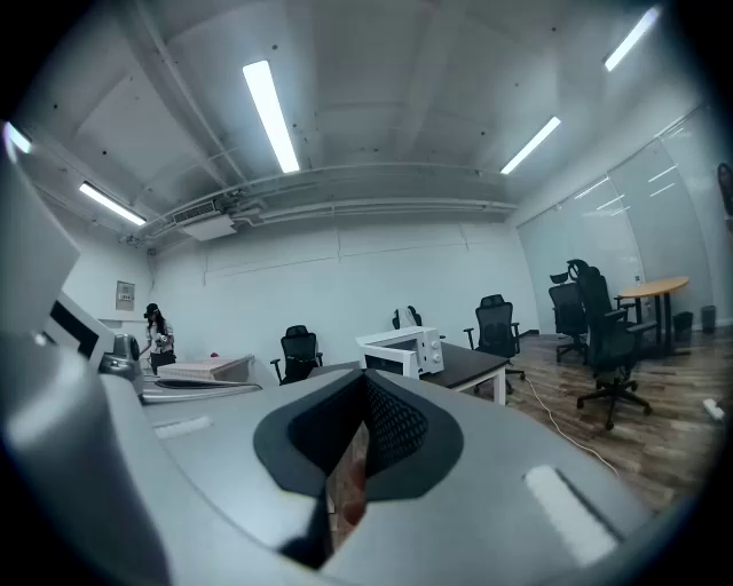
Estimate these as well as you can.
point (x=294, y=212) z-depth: 2400 millimeters
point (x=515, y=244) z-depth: 3117 millimeters
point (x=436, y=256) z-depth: 3019 millimeters
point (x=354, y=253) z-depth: 2925 millimeters
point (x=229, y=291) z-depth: 2647 millimeters
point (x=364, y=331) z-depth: 2696 millimeters
